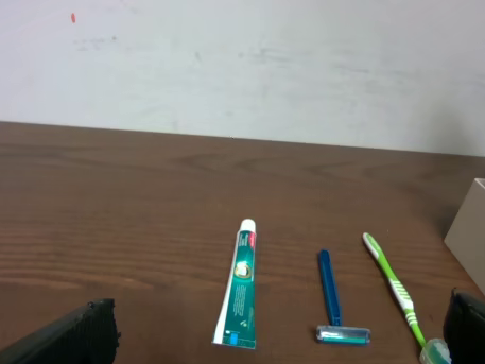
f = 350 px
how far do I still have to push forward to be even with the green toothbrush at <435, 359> about 4.3 in
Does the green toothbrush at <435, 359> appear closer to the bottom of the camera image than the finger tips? yes
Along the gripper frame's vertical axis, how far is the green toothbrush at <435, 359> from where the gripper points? down by 6.3 in
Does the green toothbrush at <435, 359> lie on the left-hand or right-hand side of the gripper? right
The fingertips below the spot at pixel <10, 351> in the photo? no
